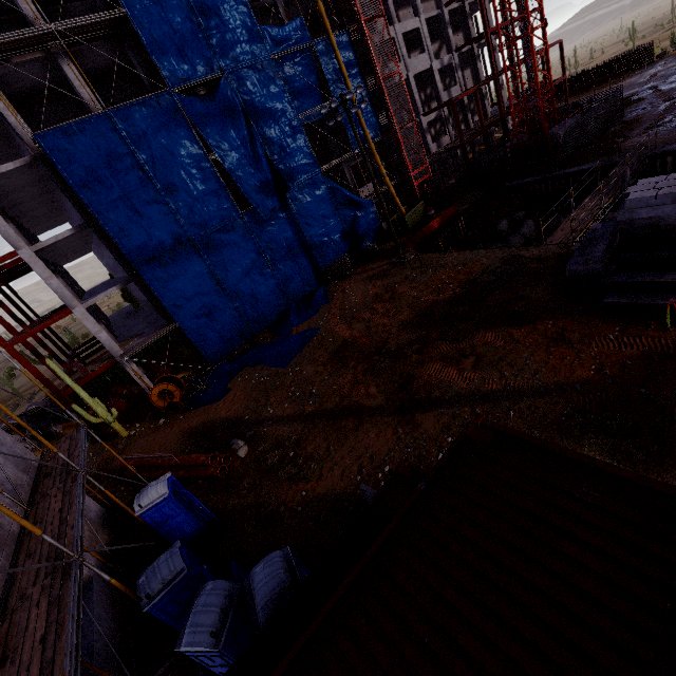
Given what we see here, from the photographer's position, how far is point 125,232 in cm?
2047

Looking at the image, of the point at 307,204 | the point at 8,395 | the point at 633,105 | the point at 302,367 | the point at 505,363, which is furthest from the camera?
the point at 8,395

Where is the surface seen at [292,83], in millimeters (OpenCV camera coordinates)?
(-3481, -19247, 25609)

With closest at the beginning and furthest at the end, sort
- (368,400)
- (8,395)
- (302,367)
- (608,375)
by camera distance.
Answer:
(608,375) < (368,400) < (302,367) < (8,395)

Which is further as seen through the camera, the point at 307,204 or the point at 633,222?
the point at 307,204

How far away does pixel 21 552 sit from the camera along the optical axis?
8.13m

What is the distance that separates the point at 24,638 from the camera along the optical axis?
594cm

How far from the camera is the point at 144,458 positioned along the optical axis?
14641 mm

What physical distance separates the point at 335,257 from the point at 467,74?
35963mm

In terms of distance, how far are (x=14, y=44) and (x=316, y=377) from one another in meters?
23.1

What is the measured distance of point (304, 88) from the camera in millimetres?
26250

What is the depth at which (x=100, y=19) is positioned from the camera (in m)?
18.5

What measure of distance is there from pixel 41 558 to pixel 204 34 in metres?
27.9

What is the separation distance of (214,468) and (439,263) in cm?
1785

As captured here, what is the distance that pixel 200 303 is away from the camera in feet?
77.3

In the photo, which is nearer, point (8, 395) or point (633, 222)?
point (633, 222)

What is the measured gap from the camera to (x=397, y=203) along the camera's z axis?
31.1m

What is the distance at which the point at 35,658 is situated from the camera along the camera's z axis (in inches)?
217

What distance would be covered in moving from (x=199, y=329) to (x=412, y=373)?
52.8 feet

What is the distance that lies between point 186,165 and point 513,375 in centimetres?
2261

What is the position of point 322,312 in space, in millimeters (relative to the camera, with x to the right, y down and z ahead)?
(-1100, -1858, 24266)

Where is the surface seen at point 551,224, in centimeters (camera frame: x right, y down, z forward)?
(1716, -911, 2711)
